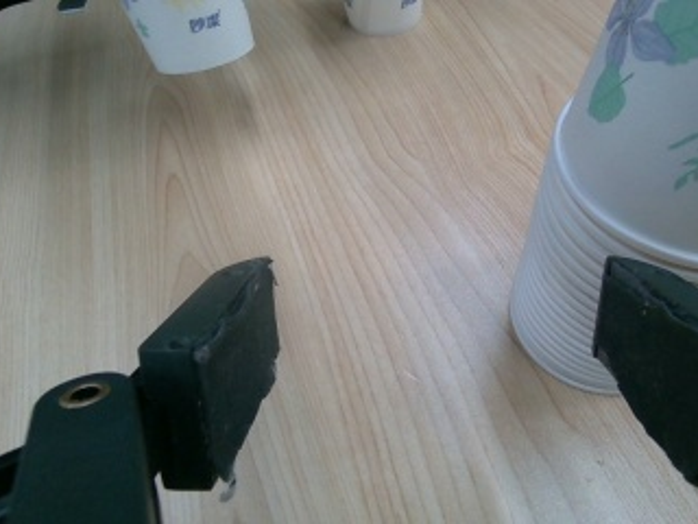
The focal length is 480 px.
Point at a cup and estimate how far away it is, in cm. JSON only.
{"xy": [195, 31], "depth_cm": 22.6}
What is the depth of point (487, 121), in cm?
27.3
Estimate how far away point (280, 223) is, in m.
0.244
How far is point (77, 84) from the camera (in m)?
0.322
